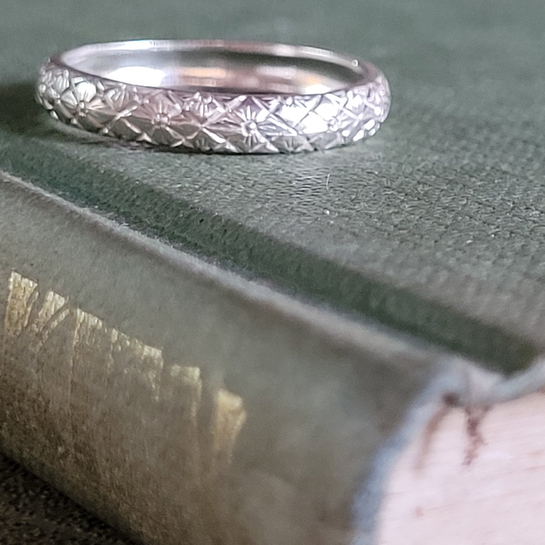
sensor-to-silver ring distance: 12 centimeters.
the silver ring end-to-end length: 2 centimeters.
